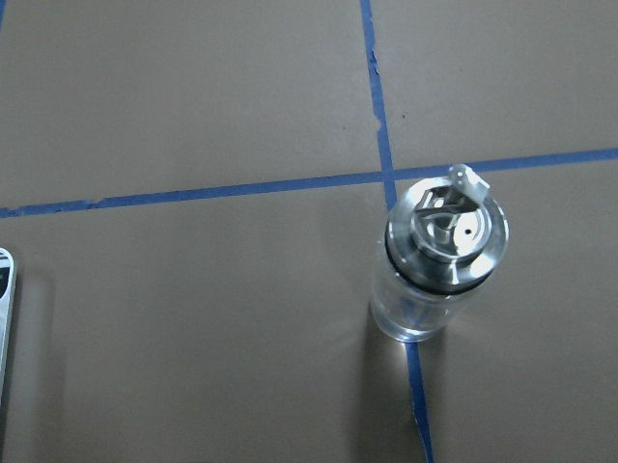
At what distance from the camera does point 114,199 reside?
1.324 ft

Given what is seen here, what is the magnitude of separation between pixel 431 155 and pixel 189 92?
0.783 ft

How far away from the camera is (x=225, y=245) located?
38.0 centimetres

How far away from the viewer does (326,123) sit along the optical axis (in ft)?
1.352

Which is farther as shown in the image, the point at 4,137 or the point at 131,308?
the point at 4,137

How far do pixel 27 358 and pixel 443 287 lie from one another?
1.114 feet

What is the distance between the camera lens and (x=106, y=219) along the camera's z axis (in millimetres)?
397

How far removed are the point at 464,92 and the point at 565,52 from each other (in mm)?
104

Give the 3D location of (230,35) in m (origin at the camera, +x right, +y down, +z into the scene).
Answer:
(-0.081, -0.199, 0.455)

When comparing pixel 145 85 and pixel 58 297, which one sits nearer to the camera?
pixel 58 297

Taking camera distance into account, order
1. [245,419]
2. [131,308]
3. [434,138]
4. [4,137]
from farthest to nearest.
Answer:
[4,137], [434,138], [131,308], [245,419]

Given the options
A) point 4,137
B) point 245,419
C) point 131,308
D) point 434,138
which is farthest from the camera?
point 4,137

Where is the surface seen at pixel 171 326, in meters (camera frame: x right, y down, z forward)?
(-0.112, 0.078, 0.361)

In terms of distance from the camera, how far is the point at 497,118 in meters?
0.399

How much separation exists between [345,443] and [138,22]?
452 mm

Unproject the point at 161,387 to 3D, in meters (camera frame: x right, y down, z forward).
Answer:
(-0.115, 0.122, 0.345)

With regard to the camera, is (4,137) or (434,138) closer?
(434,138)

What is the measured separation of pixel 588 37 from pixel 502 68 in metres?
0.089

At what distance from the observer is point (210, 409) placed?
337 mm

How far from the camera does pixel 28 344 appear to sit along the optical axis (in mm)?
364

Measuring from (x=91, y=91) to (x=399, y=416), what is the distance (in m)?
0.414

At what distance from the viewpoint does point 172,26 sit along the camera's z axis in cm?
46.5

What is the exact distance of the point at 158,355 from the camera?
1.160ft
